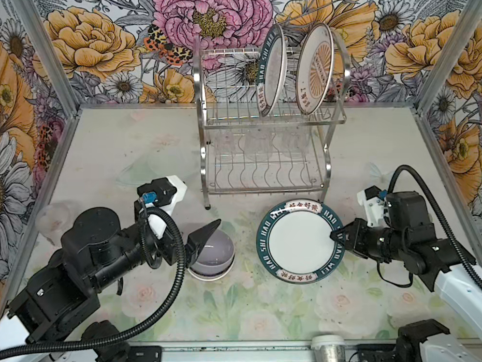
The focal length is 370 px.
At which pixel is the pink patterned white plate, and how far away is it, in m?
(313, 81), 0.858 m
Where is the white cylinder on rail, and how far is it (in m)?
(330, 359), 0.722 m
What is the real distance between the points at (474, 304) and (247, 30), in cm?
84.0
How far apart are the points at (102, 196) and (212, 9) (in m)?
0.603
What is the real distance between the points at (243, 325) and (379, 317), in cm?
30.5
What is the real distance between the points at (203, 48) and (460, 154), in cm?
82.8
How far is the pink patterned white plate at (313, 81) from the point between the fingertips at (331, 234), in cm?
35.3
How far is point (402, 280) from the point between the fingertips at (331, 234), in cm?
18.0
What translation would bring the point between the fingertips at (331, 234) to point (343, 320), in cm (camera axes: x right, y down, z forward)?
2.2, 18.6, -1.2
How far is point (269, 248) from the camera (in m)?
0.844
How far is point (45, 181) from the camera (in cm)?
110.9
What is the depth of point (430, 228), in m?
0.639
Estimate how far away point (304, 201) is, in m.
0.882
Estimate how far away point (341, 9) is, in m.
1.029
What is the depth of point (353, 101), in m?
1.303
